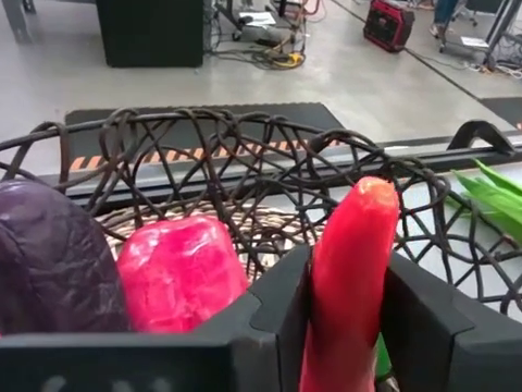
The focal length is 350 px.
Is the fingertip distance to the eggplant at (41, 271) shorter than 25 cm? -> yes
